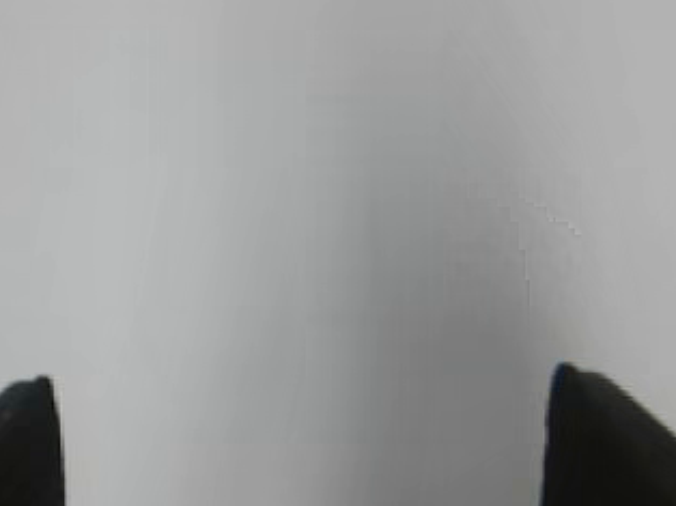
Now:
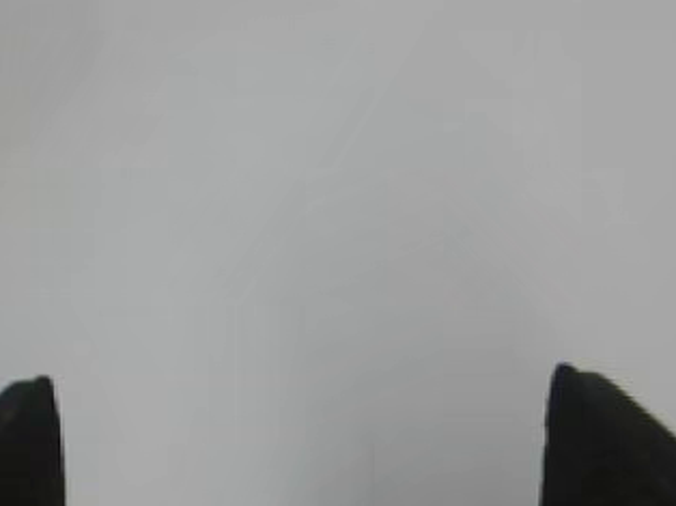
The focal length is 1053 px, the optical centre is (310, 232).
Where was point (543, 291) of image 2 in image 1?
[579, 33]
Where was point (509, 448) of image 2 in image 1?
[525, 226]
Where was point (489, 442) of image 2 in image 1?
[504, 218]
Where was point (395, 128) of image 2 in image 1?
out of view
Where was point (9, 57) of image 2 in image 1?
out of view
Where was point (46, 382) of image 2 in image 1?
on the gripper
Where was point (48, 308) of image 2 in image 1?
out of view
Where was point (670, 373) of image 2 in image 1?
out of view
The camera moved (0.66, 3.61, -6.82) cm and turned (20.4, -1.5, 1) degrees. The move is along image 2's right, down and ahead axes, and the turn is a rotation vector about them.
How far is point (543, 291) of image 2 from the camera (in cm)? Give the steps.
Match in image 1: (579, 33)
Lens distortion: small
Without the rotation = (579, 33) rotated by (-20.4, 1.5, -1) degrees = (607, 407)
Parallax in y = 407 - 291 = 116 px
Pixels from centre = 407 - 232 = 175 px
Depth = (focal length * move down - pixels from centre * move ahead) / parallax = (1053 * 3.61 - 175 * (-6.82)) / 116 = (3801.33 - (-1193.5)) / 116 = 4994.83 / 116 = 43.1 cm
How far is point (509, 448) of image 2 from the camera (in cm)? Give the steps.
Match in image 1: (525, 226)
Lens distortion: small
Without the rotation = (525, 226) rotated by (-20.4, 1.5, -1) degrees = (572, 614)
Parallax in y = 614 - 448 = 166 px
Pixels from centre = 614 - 232 = 382 px
Depth = (focal length * move down - pixels from centre * move ahead) / parallax = (1053 * 3.61 - 382 * (-6.82)) / 166 = (3801.33 - (-2605.24)) / 166 = 6406.57 / 166 = 38.6 cm
